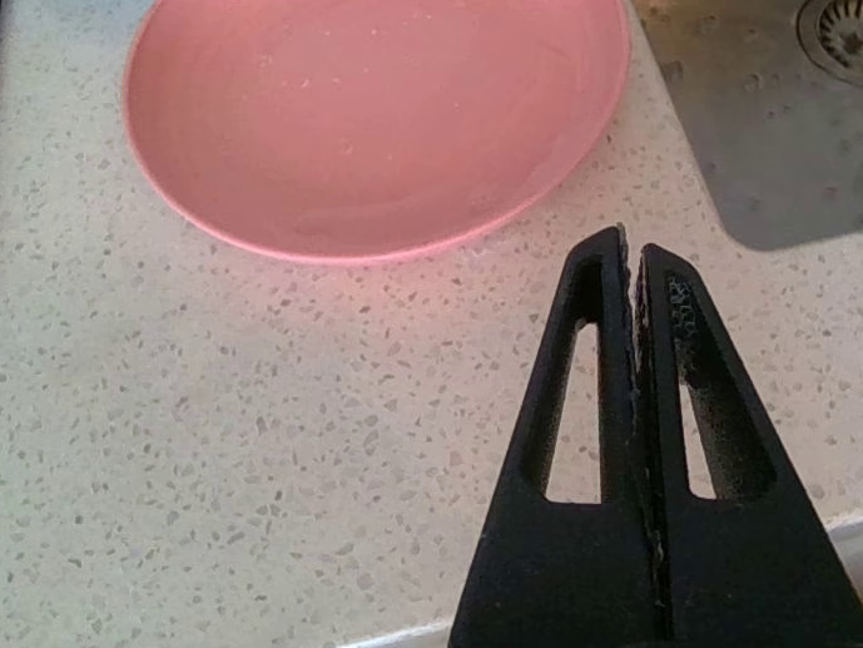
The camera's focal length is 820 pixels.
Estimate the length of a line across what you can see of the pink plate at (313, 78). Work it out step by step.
Real size ≈ 20.6 cm
Endpoints: (126, 99), (627, 44)
Size in the image = sqrt((627 - 126)^2 + (99 - 44)^2) = 504 px
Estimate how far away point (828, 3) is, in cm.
65.1
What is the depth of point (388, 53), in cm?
37.1
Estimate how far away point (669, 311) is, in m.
0.115
